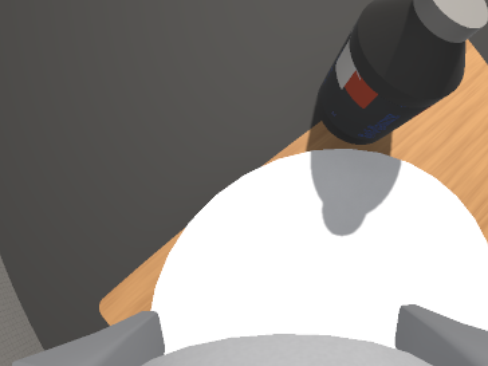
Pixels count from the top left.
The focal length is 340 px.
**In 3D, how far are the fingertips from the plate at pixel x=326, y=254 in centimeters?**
12.8 centimetres

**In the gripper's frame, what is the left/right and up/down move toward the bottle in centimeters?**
right 5.4 centimetres and up 9.8 centimetres

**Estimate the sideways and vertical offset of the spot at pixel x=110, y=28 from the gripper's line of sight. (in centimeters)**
left 13.5 centimetres and up 15.8 centimetres

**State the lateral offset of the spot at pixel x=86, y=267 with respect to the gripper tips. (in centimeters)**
left 13.8 centimetres

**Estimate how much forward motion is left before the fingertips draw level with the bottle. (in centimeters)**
4.8 centimetres

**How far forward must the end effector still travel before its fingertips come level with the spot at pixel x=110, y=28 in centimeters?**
16.0 centimetres

